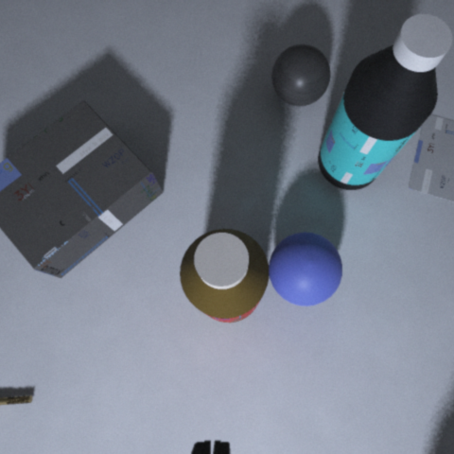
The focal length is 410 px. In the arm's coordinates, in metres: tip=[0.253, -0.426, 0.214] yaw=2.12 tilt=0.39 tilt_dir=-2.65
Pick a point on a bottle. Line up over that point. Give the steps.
Bottle: pixel (224, 271)
Spot straight below the gripper: (232, 370)
Gap right in the picture ≈ -0.001 m
Gap up in the picture ≈ 0.063 m
Picture right, in the arm's axes = (cos(yaw), sin(yaw)) = (cos(2.12), sin(2.12)) = (-0.522, 0.853)
Picture up, in the arm's axes = (-sin(yaw), cos(yaw)) = (-0.853, -0.522)
Move = gap right × picture right + gap up × picture up = -0.001 × (-0.522, 0.853) + 0.063 × (-0.853, -0.522) = (-0.053, -0.034) m
New position = tip + move = (0.253, -0.426) + (-0.053, -0.034) = (0.200, -0.460) m
Length of the move = √((-0.053)² + (-0.034)²) = 0.063 m
Already lined up (within 0.02 m)? 0.063 ≥ 0.02, so no
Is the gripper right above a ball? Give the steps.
Ball: pixel (305, 269)
Spot straight below the gripper: (232, 370)
Gap right in the picture ≈ 0.058 m
Gap up in the picture ≈ 0.079 m
Picture right, in the arm's axes = (cos(yaw), sin(yaw)) = (cos(2.12), sin(2.12)) = (-0.522, 0.853)
Picture up, in the arm's axes = (-sin(yaw), cos(yaw)) = (-0.853, -0.522)
Move = gap right × picture right + gap up × picture up = 0.058 × (-0.522, 0.853) + 0.079 × (-0.853, -0.522) = (-0.098, 0.008) m
New position = tip + move = (0.253, -0.426) + (-0.098, 0.008) = (0.155, -0.418) m
Length of the move = √((-0.098)² + 0.008²) = 0.098 m
Lined up (within 0.02 m)? 0.098 ≥ 0.02, so no
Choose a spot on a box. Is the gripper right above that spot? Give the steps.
Box: pixel (66, 191)
Spot straight below the gripper: (232, 370)
Gap right in the picture ≈ -0.137 m
Gap up in the picture ≈ 0.144 m
Picture right, in the arm's axes = (cos(yaw), sin(yaw)) = (cos(2.12), sin(2.12)) = (-0.522, 0.853)
Picture up, in the arm's axes = (-sin(yaw), cos(yaw)) = (-0.853, -0.522)
Move = gap right × picture right + gap up × picture up = -0.137 × (-0.522, 0.853) + 0.144 × (-0.853, -0.522) = (-0.051, -0.192) m
New position = tip + move = (0.253, -0.426) + (-0.051, -0.192) = (0.202, -0.618) m
Length of the move = √((-0.051)² + (-0.192)²) = 0.199 m
Lined up (within 0.02 m)? 0.199 ≥ 0.02, so no
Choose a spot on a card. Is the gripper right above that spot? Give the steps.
Card: pixel (443, 159)
Spot straight below the gripper: (232, 370)
Gap right in the picture ≈ 0.208 m
Gap up in the picture ≈ 0.200 m
Picture right, in the arm's axes = (cos(yaw), sin(yaw)) = (cos(2.12), sin(2.12)) = (-0.522, 0.853)
Picture up, in the arm's axes = (-sin(yaw), cos(yaw)) = (-0.853, -0.522)
Move = gap right × picture right + gap up × picture up = 0.208 × (-0.522, 0.853) + 0.200 × (-0.853, -0.522) = (-0.279, 0.073) m
New position = tip + move = (0.253, -0.426) + (-0.279, 0.073) = (-0.026, -0.353) m
Length of the move = √((-0.279)² + 0.073²) = 0.288 m
Lined up (within 0.02 m)? 0.288 ≥ 0.02, so no
